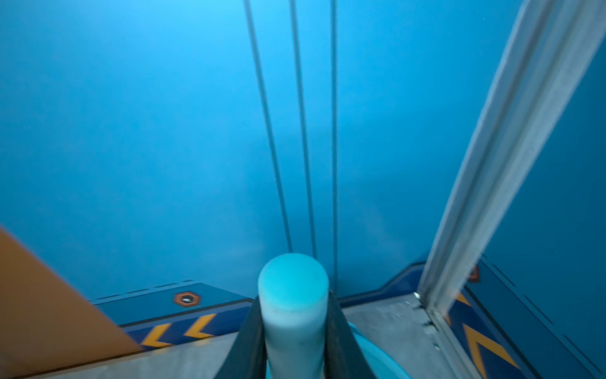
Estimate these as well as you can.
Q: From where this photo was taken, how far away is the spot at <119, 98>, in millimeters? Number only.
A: 195
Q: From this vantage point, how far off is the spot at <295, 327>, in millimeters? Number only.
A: 67
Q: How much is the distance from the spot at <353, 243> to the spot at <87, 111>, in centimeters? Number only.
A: 36
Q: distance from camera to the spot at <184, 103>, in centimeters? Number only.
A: 21
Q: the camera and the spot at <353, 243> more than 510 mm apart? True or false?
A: False
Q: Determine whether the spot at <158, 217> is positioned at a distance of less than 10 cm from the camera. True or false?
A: False
